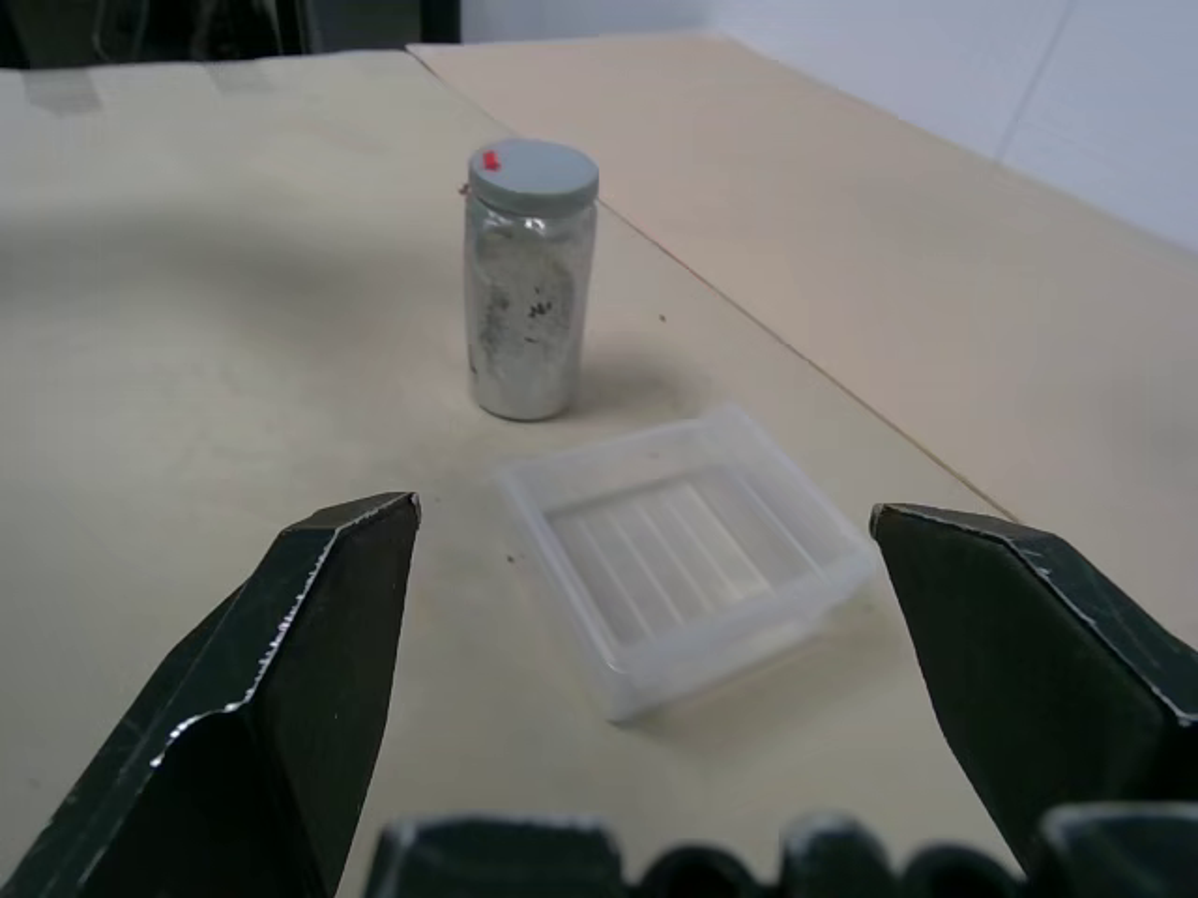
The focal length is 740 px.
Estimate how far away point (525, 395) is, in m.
0.336
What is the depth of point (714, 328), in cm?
41.9
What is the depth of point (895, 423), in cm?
37.2
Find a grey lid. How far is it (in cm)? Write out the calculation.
Pixel: (538, 178)
Opposite edges: (471, 170), (597, 186)
Span in the image = sqrt((597 - 471)^2 + (186 - 170)^2) = 127 px
Actual span ≈ 4.9 cm
Depth = focal length * actual span / span in the image = 740 * 4.9 / 127 = 28.6 cm
